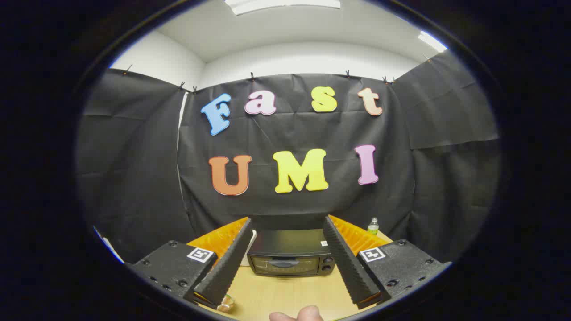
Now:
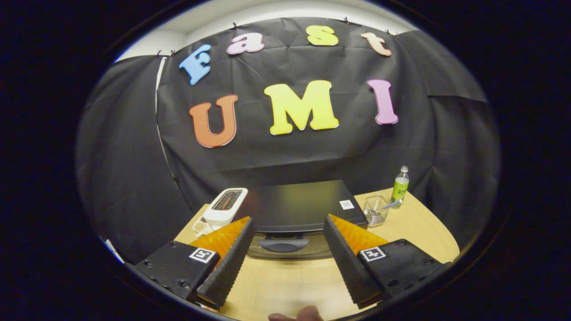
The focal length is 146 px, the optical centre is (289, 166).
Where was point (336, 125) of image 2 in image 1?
[326, 187]
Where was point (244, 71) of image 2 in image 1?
[257, 133]
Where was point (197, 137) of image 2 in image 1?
[214, 185]
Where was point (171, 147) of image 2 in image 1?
[188, 186]
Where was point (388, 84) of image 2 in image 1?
[373, 147]
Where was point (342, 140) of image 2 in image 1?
[330, 198]
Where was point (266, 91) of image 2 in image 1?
[274, 156]
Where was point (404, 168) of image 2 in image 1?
[374, 219]
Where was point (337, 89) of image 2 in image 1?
[330, 157]
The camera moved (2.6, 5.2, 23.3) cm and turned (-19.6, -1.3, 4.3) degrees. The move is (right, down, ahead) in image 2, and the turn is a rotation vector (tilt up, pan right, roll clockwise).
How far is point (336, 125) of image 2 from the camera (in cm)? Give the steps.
Match in image 1: (326, 187)
Lens distortion: too large to triangulate
Depth ≈ 69.1 cm
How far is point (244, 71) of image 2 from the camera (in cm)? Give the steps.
Match in image 1: (257, 133)
Lens distortion: too large to triangulate
Depth ≈ 62.8 cm
